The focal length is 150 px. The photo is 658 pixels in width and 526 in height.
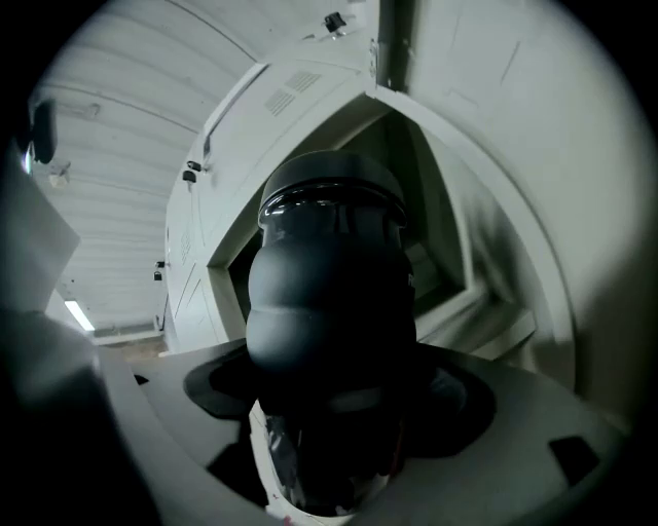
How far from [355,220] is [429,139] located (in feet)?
0.356

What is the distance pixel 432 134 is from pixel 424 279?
40.9 cm

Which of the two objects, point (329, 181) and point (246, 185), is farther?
point (246, 185)

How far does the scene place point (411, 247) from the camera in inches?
17.07

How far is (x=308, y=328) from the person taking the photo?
6.6 cm

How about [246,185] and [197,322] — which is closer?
[246,185]

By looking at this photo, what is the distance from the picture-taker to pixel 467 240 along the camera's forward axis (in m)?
0.155

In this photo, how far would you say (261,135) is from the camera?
131mm

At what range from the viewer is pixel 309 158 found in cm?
8.1

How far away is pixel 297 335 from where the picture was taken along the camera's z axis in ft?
0.217

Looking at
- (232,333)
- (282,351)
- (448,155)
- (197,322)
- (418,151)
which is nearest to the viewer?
(282,351)

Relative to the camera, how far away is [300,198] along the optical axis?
80 mm

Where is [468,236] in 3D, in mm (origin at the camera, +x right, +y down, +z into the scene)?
(161, -31, 146)

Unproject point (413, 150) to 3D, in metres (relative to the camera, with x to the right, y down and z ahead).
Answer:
(0.088, -0.121, 0.133)

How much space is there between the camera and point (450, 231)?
18.8 centimetres

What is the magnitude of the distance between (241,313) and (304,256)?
0.495ft

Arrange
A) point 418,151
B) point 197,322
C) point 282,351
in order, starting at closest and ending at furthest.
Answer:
point 282,351 < point 418,151 < point 197,322

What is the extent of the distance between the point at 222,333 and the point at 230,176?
0.186 metres

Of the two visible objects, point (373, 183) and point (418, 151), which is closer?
point (373, 183)

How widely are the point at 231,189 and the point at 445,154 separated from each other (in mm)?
212

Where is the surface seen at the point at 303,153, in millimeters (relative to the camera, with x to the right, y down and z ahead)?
(-23, -92, 113)

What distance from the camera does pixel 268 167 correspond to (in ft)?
0.396

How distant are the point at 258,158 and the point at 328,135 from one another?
0.073 metres
